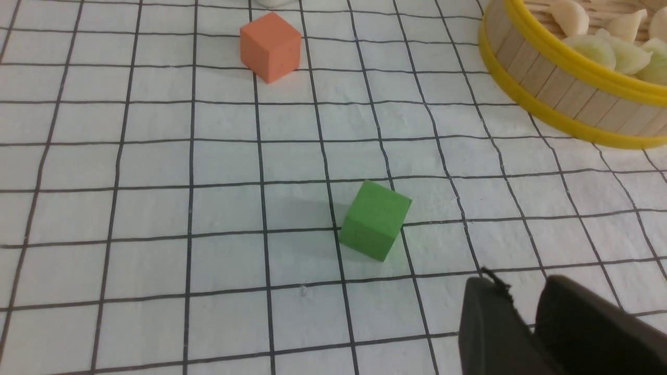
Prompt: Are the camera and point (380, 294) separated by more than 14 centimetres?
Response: Yes.

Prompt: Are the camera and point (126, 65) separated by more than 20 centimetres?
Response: Yes.

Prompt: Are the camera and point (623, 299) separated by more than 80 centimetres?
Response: No.

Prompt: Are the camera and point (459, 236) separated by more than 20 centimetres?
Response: Yes.

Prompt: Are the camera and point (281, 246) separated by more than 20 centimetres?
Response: Yes.

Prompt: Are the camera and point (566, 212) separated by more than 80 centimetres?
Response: No.

